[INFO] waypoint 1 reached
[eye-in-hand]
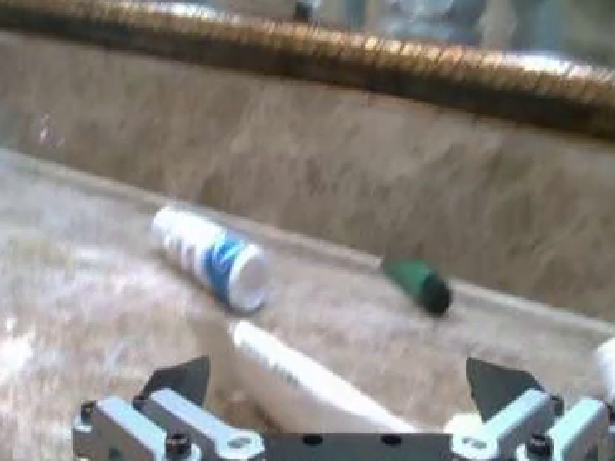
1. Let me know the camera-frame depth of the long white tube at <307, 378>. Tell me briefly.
Estimated at 30.3 centimetres.
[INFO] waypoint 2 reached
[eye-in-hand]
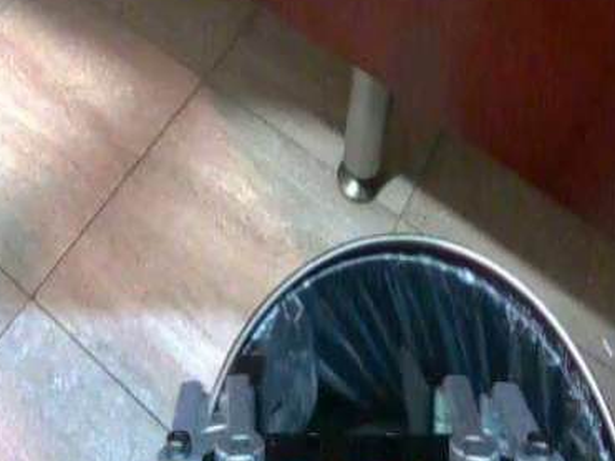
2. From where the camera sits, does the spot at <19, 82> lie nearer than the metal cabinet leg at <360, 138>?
no
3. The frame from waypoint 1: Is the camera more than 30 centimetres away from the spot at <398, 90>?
yes
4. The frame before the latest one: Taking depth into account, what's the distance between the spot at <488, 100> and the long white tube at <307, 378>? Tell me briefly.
The distance is about 29.0 centimetres.
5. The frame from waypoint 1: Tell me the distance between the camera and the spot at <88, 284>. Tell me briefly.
Estimated at 44.2 centimetres.
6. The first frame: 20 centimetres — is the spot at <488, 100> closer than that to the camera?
no
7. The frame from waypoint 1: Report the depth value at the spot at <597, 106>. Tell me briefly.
The camera is 44.9 centimetres from the spot at <597, 106>.
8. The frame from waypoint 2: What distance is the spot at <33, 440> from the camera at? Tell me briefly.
Estimated at 61.4 centimetres.
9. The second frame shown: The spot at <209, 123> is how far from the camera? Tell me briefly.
That's 77.3 centimetres.
